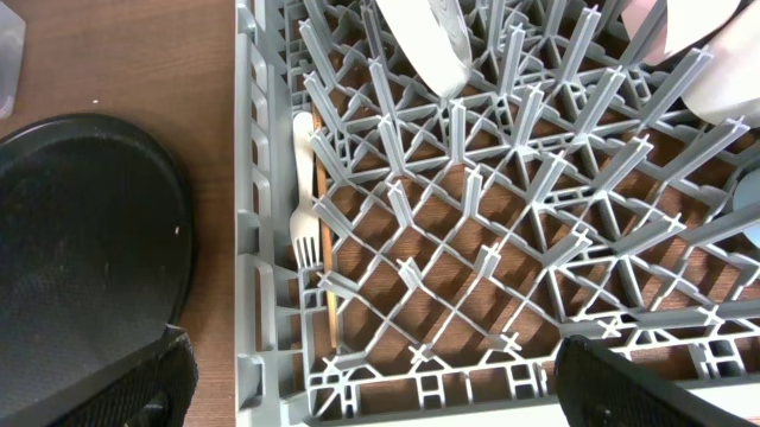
Between the rack located at [248, 178] and the fork located at [306, 189], my fingertips are closest to the rack.
The left-right offset of the stick located at [325, 237] with respect to the end effector is 45 mm left.
The gripper's remaining advance to be level with the stick located at [325, 237] is 222 mm.
